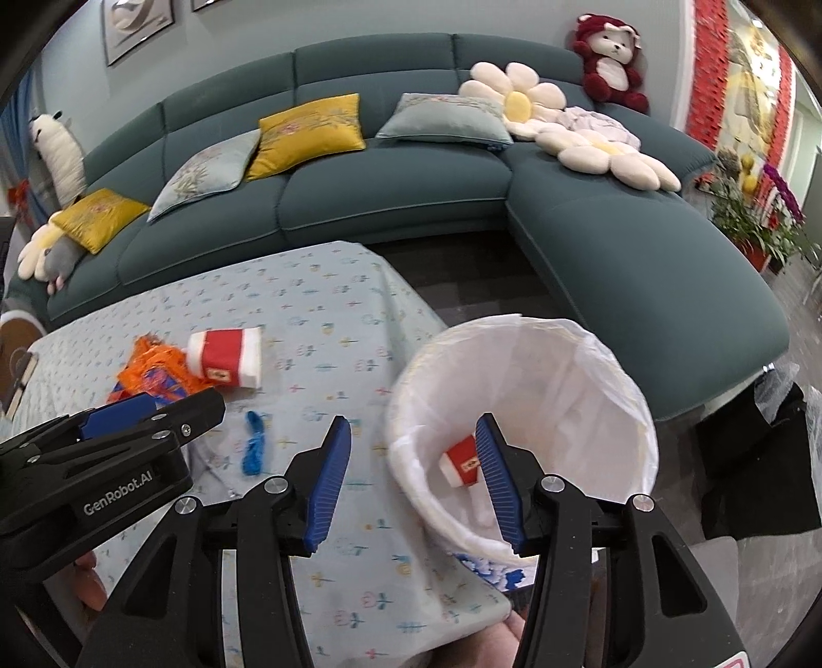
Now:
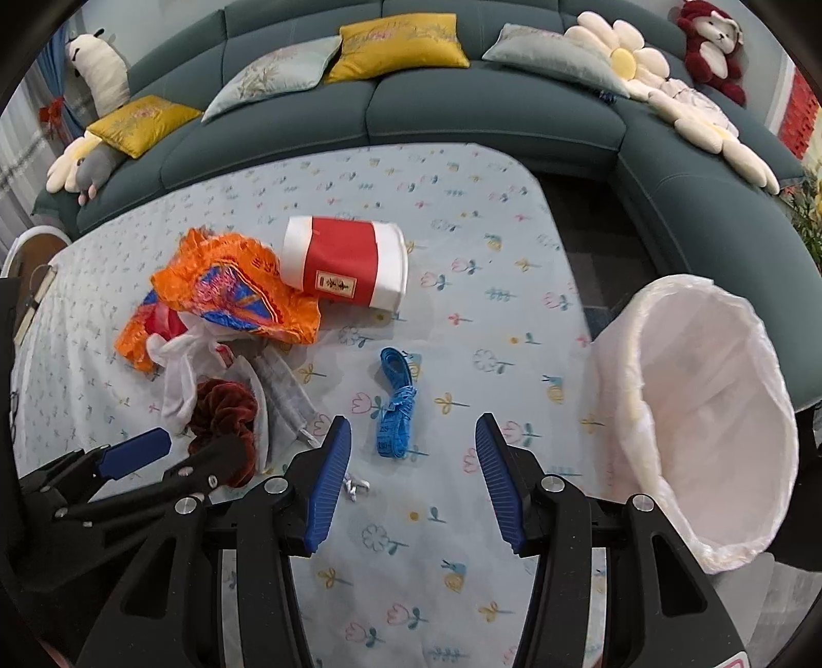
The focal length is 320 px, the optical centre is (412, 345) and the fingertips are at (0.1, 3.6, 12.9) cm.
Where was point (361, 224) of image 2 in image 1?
[236, 331]
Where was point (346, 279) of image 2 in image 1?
[223, 371]
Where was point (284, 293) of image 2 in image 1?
[196, 381]
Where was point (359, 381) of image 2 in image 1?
[239, 433]
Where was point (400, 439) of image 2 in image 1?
[254, 465]
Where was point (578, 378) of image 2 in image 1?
[373, 418]
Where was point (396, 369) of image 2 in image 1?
[258, 424]
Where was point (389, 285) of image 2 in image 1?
[247, 372]
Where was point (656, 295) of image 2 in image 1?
[442, 344]
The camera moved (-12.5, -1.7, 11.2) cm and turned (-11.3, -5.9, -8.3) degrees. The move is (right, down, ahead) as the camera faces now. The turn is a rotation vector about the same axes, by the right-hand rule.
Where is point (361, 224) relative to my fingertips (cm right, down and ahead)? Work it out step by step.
Match in image 1: (236, 331)
Lens distortion: too large to triangulate
Depth by eye ≈ 23.1 cm
Right of the camera ≈ -3.9 cm
Down from the camera ≈ -9.3 cm
Offset = (right, down, depth) − fingertips = (-3.9, -9.3, 23.1) − (0.1, 3.6, 12.9) = (-4.0, -12.9, 10.2) cm
Between the fingers? no
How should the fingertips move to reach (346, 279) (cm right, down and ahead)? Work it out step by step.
Match in image 1: (223, 371)
Lens distortion: too large to triangulate
Depth by eye ≈ 20.2 cm
Right of the camera ≈ -4.3 cm
Down from the camera ≈ -4.3 cm
Offset = (right, down, depth) − fingertips = (-4.3, -4.3, 20.2) − (0.1, 3.6, 12.9) = (-4.4, -7.9, 7.3) cm
Between the fingers? no
